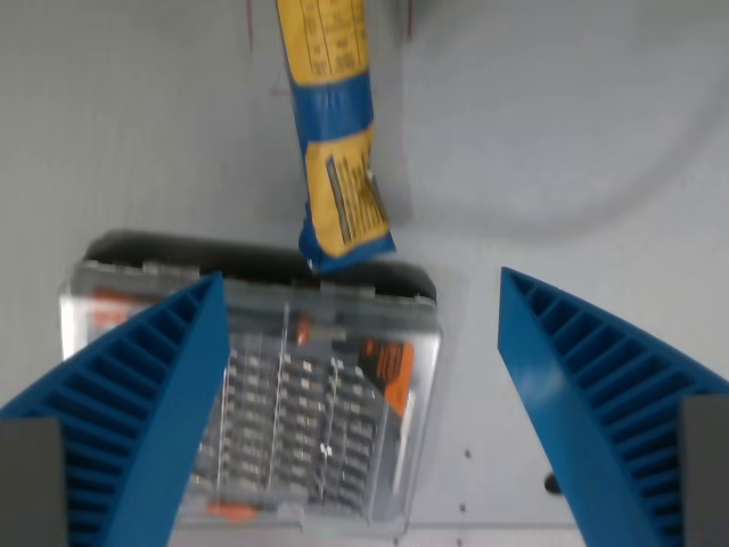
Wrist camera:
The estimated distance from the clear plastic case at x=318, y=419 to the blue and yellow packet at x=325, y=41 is 17.4 cm.
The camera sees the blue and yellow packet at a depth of 25.0 cm.
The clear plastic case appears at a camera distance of 33.2 cm.
